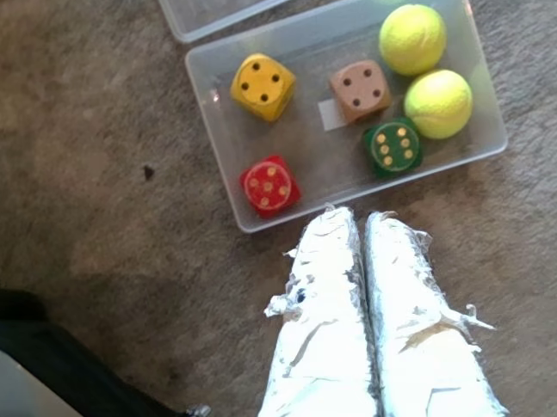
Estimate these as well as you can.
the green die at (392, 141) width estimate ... 5.2cm
